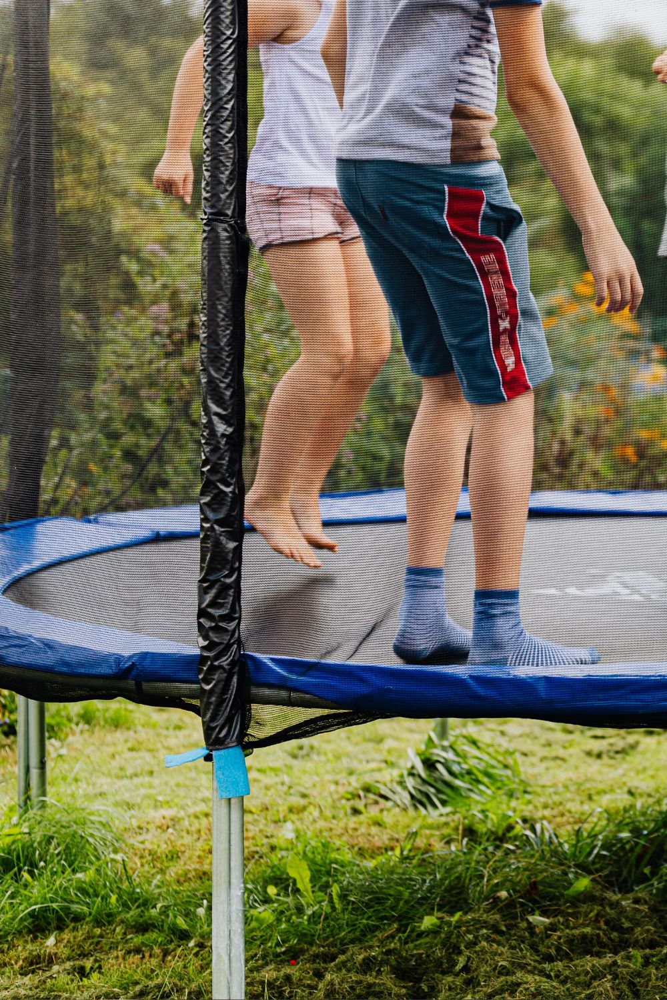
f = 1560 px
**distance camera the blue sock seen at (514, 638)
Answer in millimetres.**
2367 millimetres.

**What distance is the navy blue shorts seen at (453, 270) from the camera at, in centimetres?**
228.3 centimetres.

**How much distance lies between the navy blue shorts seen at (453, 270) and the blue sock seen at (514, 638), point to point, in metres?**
0.560 metres.

